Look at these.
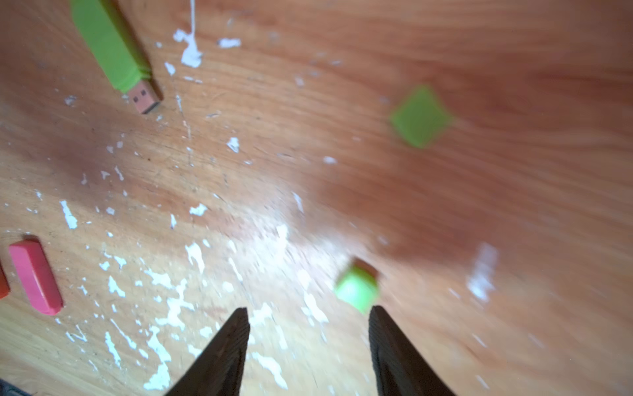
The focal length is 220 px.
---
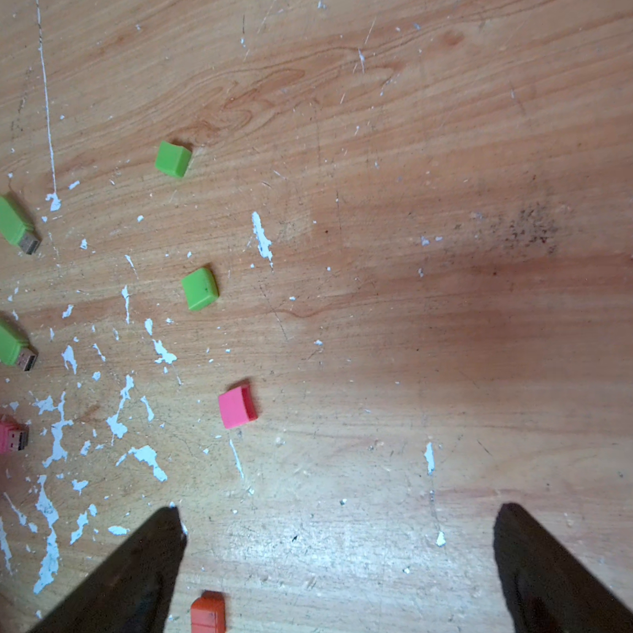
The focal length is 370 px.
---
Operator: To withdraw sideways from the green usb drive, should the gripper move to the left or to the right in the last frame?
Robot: right
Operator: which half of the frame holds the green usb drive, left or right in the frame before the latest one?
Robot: left
